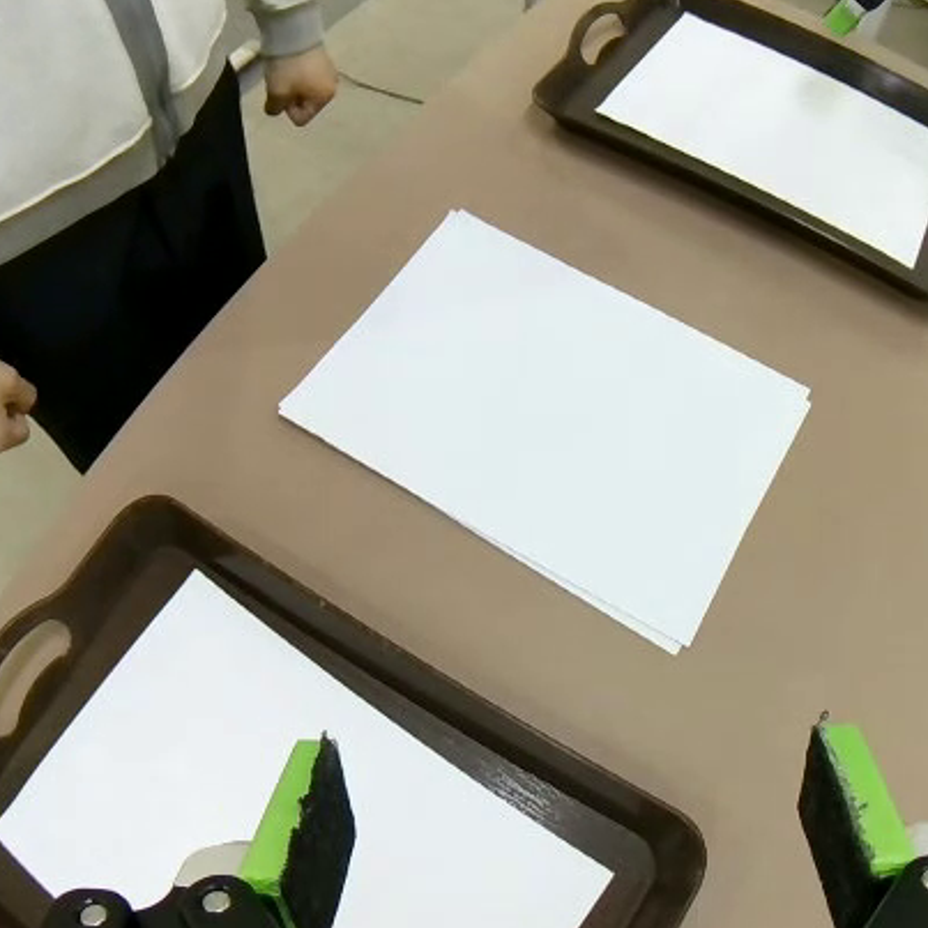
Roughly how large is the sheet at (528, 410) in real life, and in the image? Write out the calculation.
Physical size ≈ 29.3 cm
Edges: (358, 322), (746, 523)
Size in the image = √((746 - 358)² + (523 - 322)²) = 437 px
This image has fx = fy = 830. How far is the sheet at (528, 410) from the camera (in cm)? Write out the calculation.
Depth = focal length · physical size / size in the image = 830 · 29.3 / 437 = 55.6 cm
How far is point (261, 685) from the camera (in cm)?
44.2
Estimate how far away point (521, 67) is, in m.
0.69
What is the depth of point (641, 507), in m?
0.52
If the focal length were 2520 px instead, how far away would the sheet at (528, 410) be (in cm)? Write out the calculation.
Depth = focal length · physical size / size in the image = 2520 · 29.3 / 437 = 169.0 cm
